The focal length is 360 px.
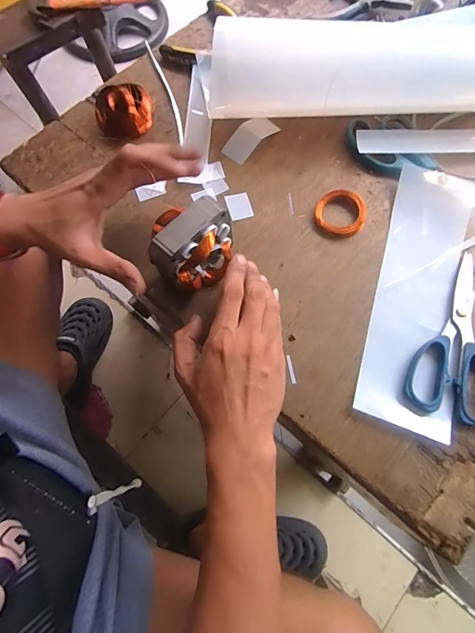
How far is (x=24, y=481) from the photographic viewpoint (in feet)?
1.329

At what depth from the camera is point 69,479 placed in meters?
0.438

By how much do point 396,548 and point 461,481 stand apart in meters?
0.538

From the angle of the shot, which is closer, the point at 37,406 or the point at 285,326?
the point at 285,326

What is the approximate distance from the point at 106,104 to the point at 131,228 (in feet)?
0.532

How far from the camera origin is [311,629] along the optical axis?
294mm

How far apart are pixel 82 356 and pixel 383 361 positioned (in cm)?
66.2

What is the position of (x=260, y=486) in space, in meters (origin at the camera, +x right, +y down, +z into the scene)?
(0.020, 0.137, 0.287)

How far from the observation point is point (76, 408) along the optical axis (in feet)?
2.598

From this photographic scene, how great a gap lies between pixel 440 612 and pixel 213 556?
70.4cm

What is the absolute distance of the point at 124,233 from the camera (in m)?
0.413

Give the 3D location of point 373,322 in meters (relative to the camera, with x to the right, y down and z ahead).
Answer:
(0.143, 0.006, 0.359)

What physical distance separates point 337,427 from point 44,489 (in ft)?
1.084

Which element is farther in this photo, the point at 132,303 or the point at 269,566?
the point at 132,303

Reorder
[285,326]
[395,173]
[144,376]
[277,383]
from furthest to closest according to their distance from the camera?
1. [144,376]
2. [395,173]
3. [285,326]
4. [277,383]

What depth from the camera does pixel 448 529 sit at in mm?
302

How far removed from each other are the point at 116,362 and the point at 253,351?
656 mm

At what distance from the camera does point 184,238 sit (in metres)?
0.312

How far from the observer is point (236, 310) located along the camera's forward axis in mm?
311

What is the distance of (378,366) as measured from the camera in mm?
342

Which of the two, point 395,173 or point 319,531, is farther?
point 319,531

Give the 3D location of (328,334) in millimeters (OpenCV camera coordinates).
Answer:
(95, 18, 358)

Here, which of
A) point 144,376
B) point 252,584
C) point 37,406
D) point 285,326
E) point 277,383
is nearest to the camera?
point 252,584
